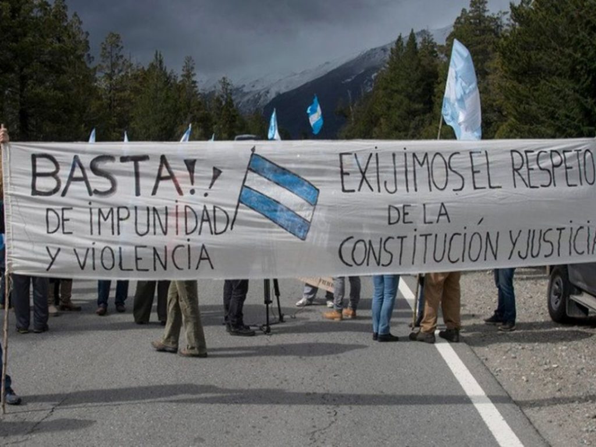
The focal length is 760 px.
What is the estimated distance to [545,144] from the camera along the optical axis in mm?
6766

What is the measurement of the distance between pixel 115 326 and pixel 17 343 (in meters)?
1.29

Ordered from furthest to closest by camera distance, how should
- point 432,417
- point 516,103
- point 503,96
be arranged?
point 503,96 > point 516,103 > point 432,417

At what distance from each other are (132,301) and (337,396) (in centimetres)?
574

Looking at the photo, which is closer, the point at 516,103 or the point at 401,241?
the point at 401,241

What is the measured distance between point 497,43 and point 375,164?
19.4m

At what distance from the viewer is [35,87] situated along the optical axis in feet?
101

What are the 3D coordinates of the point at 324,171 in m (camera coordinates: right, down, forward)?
(0.22, -0.44, 6.38)

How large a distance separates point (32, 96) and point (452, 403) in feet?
89.8

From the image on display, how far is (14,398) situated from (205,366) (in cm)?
189

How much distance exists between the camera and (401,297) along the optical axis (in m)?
11.5

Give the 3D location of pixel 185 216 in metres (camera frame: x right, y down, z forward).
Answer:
(-0.93, -0.06, 6.28)

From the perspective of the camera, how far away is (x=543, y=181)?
6.70 meters

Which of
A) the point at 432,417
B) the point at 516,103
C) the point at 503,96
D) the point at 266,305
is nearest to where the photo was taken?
the point at 432,417

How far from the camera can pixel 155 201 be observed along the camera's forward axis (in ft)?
20.5

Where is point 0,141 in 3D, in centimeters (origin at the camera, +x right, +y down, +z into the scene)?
(-236, -65, 603)

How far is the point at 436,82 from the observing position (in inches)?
2389

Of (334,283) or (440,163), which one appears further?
(334,283)

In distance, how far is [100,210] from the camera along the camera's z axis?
6227mm

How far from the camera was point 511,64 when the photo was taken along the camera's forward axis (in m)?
21.9

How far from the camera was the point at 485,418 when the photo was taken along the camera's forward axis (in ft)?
19.5

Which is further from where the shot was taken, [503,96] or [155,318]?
[503,96]

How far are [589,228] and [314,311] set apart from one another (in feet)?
15.1
